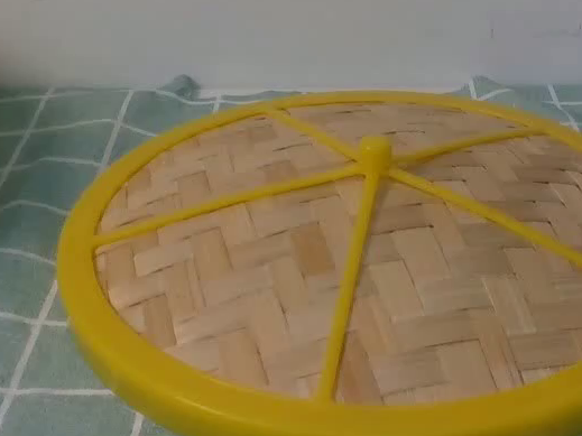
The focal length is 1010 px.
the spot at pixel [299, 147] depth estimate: 0.456 metres
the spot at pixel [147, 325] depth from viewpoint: 0.369 metres
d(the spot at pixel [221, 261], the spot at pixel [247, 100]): 0.195 metres
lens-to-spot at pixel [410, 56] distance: 0.566 metres
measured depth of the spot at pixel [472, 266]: 0.375 metres
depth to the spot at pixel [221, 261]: 0.389 metres
